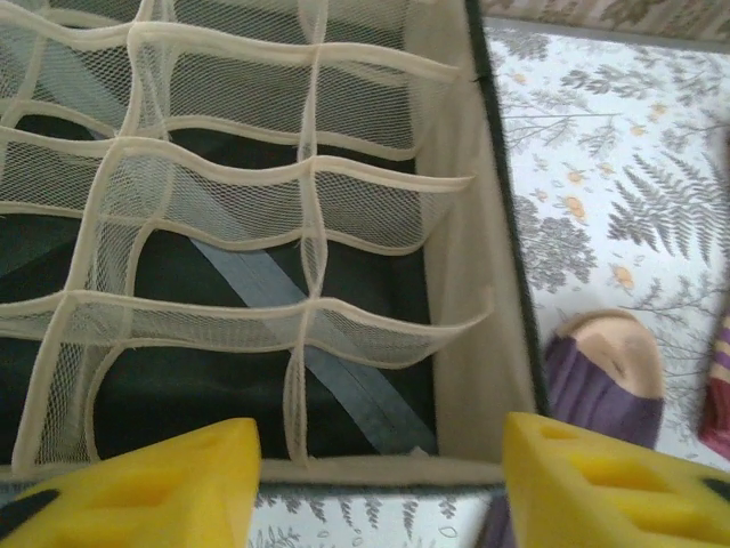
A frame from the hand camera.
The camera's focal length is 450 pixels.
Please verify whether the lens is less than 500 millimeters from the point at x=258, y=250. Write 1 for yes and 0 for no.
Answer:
1
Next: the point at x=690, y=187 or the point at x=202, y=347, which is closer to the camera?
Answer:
The point at x=202, y=347, I think.
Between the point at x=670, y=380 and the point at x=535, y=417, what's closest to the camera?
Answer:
The nearer one is the point at x=535, y=417.
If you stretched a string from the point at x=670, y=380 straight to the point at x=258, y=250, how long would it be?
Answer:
Roughly 269 millimeters.
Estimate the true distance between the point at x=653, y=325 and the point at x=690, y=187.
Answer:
Straight line: 138 millimeters.
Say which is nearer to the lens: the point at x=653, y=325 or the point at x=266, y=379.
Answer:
It's the point at x=266, y=379.
